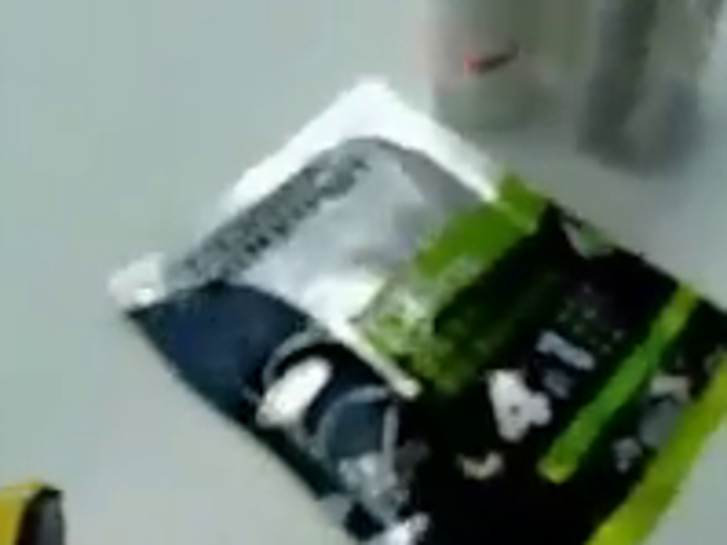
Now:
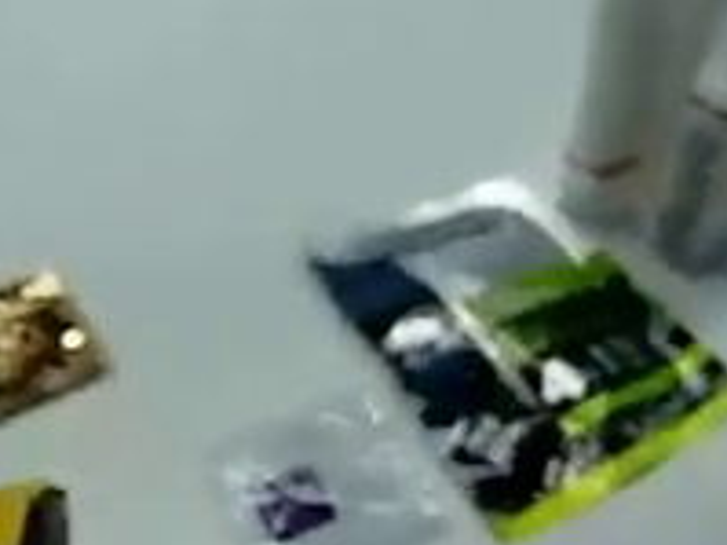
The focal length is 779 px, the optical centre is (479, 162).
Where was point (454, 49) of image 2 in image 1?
out of view
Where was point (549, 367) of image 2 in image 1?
[497, 387]
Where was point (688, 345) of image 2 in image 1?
[667, 293]
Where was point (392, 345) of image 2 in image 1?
[270, 417]
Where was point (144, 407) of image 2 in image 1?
out of view
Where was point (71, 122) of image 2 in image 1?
out of view
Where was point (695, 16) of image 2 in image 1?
out of view
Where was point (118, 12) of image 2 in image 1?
out of view
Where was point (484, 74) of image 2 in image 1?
out of view
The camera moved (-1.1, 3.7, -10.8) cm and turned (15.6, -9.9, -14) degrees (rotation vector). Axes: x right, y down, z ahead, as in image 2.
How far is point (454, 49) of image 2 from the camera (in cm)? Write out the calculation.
In image 1: out of view, so can't triangulate
Depth by eye: about 50.7 cm
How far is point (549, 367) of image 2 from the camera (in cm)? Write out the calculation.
In image 1: (497, 387)
Lens distortion: small
Corrected for the turn = (497, 387) rotated by (-15.6, 9.9, 14) degrees = (552, 662)
Parallax in y = 662 - 367 = 295 px
Pixels from centre = 662 - 162 = 500 px
Depth = (focal length * move down - pixels from centre * move ahead) / parallax = (779 * 3.7 - 500 * (-10.8)) / 295 = (2882.3 - (-5400)) / 295 = 8282.3 / 295 = 28.1 cm
